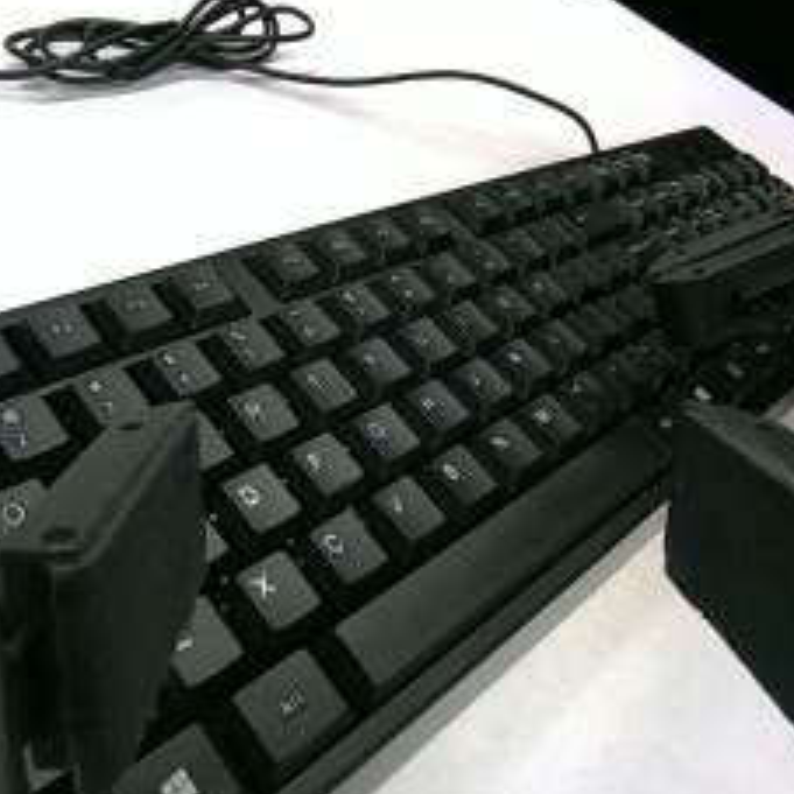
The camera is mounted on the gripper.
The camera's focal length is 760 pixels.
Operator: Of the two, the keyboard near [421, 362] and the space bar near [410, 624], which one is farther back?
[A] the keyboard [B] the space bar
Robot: A
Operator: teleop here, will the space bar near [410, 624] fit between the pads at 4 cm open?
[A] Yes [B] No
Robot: A
